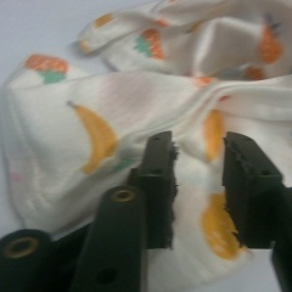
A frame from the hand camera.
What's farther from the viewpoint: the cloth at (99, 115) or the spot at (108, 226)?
the cloth at (99, 115)

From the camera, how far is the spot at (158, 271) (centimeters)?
roughly 9.8 cm

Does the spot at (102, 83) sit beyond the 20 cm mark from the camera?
no

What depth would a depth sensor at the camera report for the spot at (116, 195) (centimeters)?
roughly 7.6 cm

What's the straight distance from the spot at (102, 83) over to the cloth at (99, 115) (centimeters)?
roughly 2.3 cm

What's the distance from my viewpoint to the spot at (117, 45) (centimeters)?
roughly 18.7 cm

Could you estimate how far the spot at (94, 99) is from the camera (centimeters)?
roughly 14.0 cm

